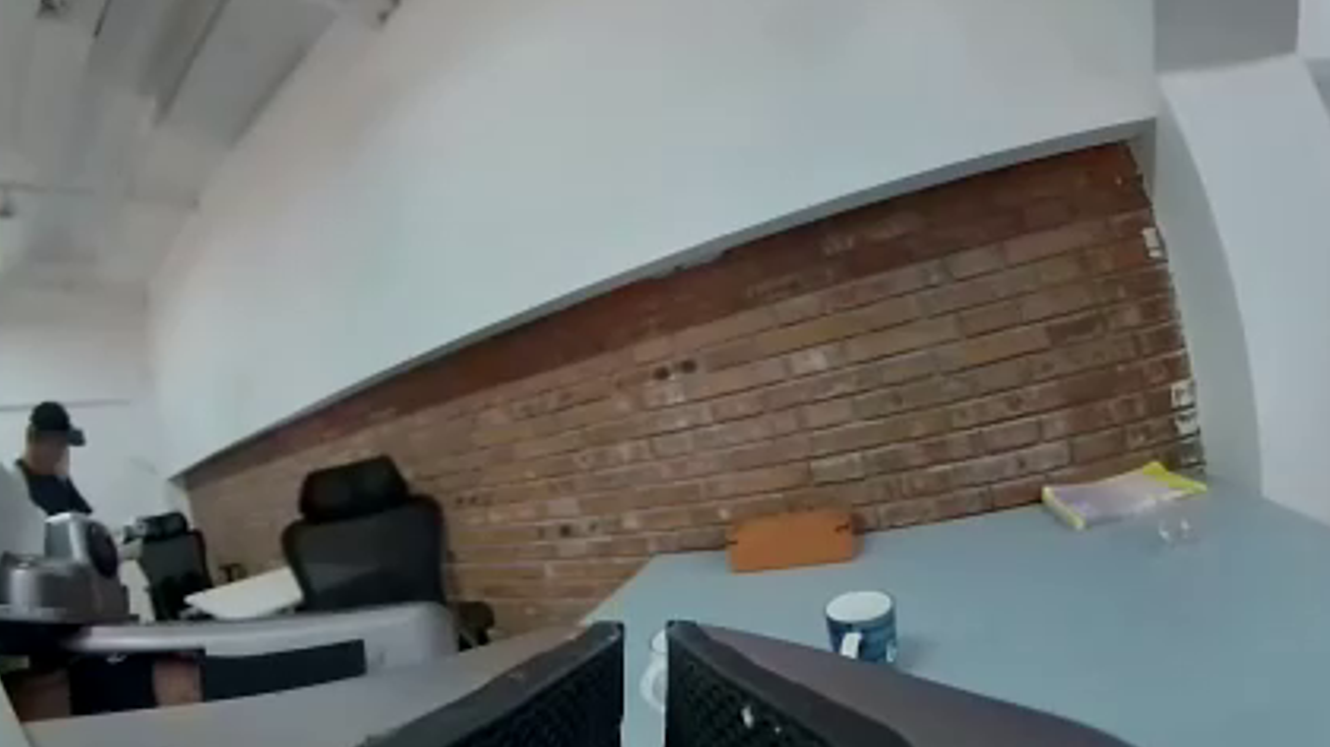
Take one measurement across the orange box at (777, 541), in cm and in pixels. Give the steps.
True size ≈ 23.2 cm
Edges: (731, 547), (853, 533)
Apparent size = √((853 - 731)² + (547 - 533)²) = 123 px
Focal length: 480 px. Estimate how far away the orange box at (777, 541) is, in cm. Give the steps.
Depth = focal length · true size / apparent size = 480 · 23.2 / 123 = 90.5 cm
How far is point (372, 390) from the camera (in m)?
1.669
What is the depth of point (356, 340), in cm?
148.8
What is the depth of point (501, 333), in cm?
135.0
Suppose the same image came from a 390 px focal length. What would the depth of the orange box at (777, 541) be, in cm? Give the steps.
Depth = focal length · true size / apparent size = 390 · 23.2 / 123 = 73.6 cm
